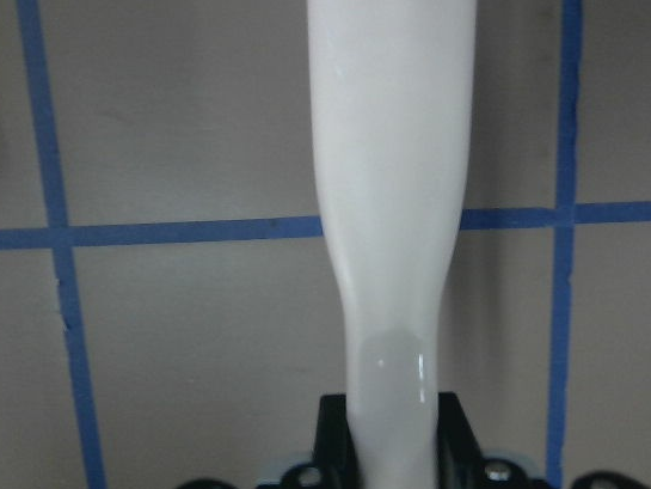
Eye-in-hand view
**Question:** Depth to the spot at (452,191), please. In cm, please. Reply in plain English.
**Answer:** The camera sees the spot at (452,191) at a depth of 14.2 cm.

**Question:** does the camera sit more than 60 cm from the spot at (565,167)
True or false?
**Answer:** False.

**Question:** What's the z-distance of the spot at (502,289) from the camera, in cm? Reply in plain English.
**Answer:** The depth of the spot at (502,289) is 26.6 cm.

**Question:** What's the camera depth reading for the spot at (644,194), in cm? Reply in plain English.
**Answer:** The range from the camera to the spot at (644,194) is 25.5 cm.

**Question:** Estimate how far the spot at (644,194) lies from the spot at (189,347) in the physical scene. In cm, please. Reply in plain English.
**Answer:** The distance of the spot at (189,347) from the spot at (644,194) is about 23.1 cm.

**Question:** I want to know how far the spot at (412,4) is from the spot at (452,191). In cm, please. Reply in plain English.
**Answer:** In the real scene, the spot at (412,4) and the spot at (452,191) are separated by 4.7 cm, point to point.

